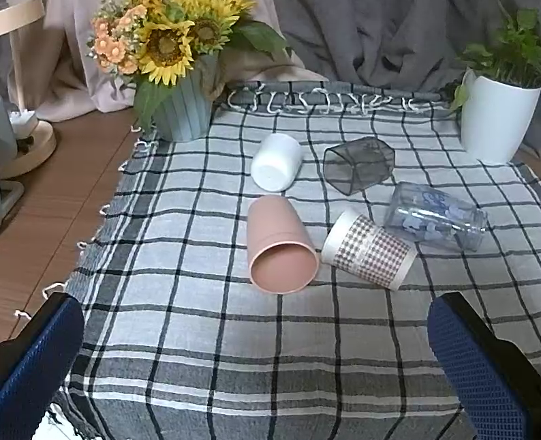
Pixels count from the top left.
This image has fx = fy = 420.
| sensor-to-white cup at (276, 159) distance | 57 cm. |
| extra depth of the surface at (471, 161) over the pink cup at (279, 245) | 21 cm. |
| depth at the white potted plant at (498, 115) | 60 cm. |
